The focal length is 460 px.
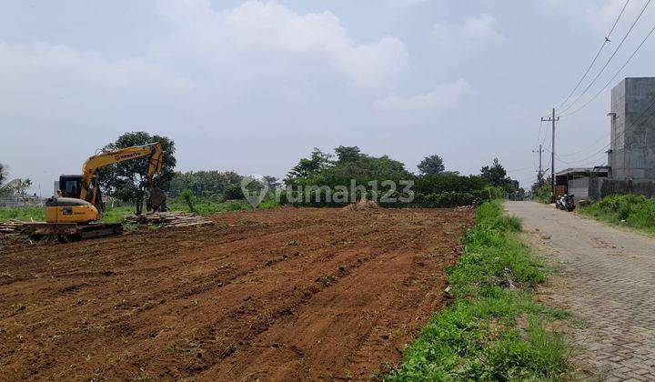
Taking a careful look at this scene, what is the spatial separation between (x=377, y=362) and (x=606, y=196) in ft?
83.6

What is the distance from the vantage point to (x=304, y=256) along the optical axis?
1019 cm

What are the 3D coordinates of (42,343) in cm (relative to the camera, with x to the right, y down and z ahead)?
(-307, 164, 492)

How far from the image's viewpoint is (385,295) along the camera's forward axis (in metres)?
6.82

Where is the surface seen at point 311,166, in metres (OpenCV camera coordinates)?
(-1.92, -2.91, 55.16)

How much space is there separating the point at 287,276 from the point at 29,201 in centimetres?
5022

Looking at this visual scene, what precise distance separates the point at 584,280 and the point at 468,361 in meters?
4.88

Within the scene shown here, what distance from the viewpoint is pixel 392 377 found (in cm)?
384

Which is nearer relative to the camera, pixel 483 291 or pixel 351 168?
pixel 483 291

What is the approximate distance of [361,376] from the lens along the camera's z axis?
4062 millimetres

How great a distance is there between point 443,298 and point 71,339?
4.70 metres

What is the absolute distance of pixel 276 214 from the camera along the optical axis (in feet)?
89.9

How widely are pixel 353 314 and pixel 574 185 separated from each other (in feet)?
112

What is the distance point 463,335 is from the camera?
189 inches

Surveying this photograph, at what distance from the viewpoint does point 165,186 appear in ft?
105

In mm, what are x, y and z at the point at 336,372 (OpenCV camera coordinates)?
(78, 1648, 4152)

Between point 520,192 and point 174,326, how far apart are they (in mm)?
78686

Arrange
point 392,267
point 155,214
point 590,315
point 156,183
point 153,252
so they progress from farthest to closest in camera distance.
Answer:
point 156,183 → point 155,214 → point 153,252 → point 392,267 → point 590,315

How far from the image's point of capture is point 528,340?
15.2ft

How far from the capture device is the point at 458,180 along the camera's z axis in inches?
1497

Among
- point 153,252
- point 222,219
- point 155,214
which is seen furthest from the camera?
point 222,219

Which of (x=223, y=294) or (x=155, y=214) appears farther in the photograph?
(x=155, y=214)

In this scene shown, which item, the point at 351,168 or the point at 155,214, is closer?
the point at 155,214
